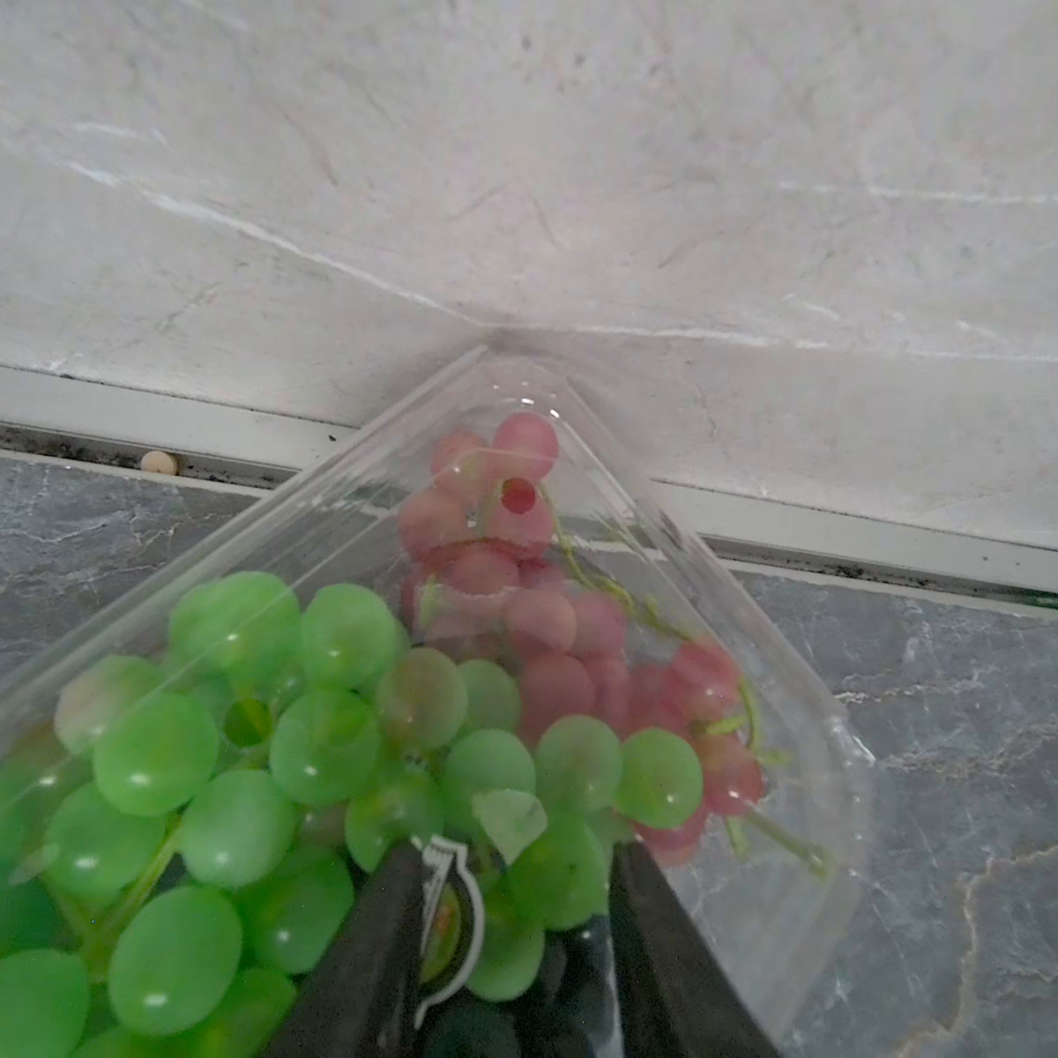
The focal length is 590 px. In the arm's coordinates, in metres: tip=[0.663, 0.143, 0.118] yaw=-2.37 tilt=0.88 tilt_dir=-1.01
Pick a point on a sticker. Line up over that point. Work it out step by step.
Sticker: at (456, 915)
Going straight down, the gripper lands at: (450, 830)
Offset right in the picture ~ -0.014 m
Offset up in the picture ~ -0.003 m
Picture right, in the arm's axes = (cos(yaw), sin(yaw)) = (cos(-2.37), sin(-2.37)) = (-0.717, -0.697)
Picture up, in the arm's axes = (-sin(yaw), cos(yaw)) = (0.697, -0.717)
Move = offset right * picture right + offset up * picture up = -0.014 * (-0.717, -0.697) + (-0.003) * (0.697, -0.717) = (0.008, 0.012) m
New position = tip + move = (0.663, 0.143) + (0.008, 0.012) = (0.671, 0.155) m
Length of the move = sqrt(0.008**2 + 0.012**2) = 0.014 m
Lined up before the move (within 0.02 m)? 0.014 < 0.02, so yes
